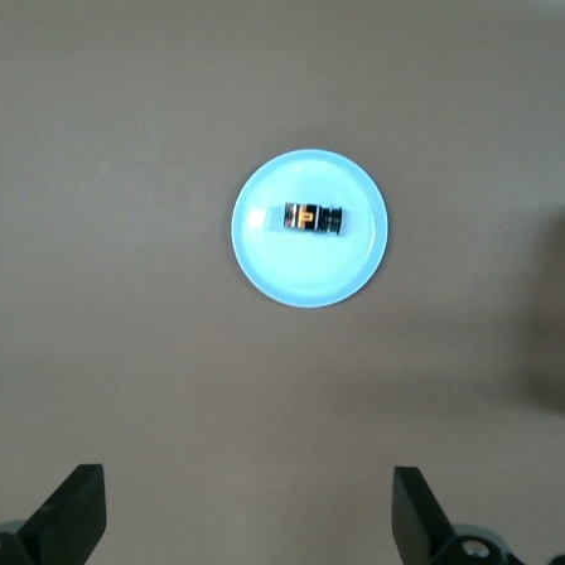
How far into the scene is the switch at (x=312, y=216), counting from the camera?
Roughly 56.1 cm
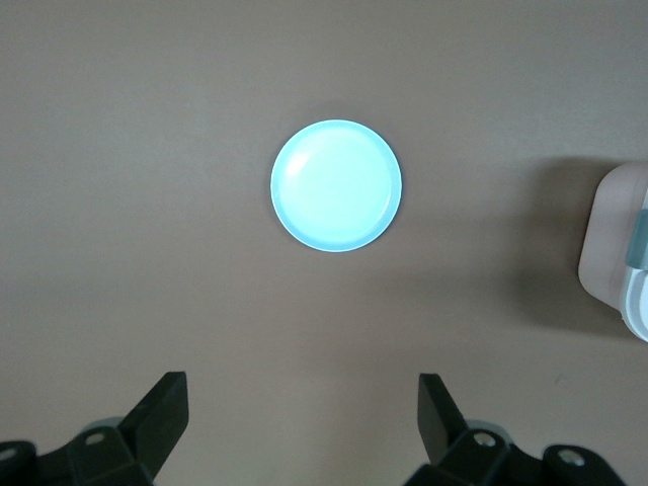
How far into the scene is the blue plate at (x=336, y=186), counting from the camera?
Roughly 56.7 cm
